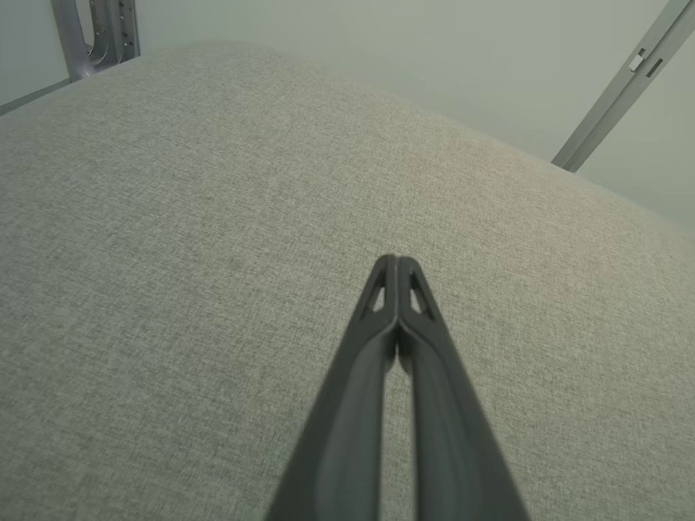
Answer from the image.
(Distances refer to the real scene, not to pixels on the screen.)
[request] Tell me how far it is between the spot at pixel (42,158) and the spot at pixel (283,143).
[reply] About 14.6 cm
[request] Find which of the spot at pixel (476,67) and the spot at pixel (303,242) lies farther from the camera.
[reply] The spot at pixel (476,67)
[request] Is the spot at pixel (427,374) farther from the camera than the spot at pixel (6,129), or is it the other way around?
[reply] The spot at pixel (6,129)
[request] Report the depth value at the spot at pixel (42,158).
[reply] About 21.9 cm
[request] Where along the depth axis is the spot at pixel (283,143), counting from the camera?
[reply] About 27.4 cm
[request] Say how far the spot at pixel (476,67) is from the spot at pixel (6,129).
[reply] About 66.4 cm
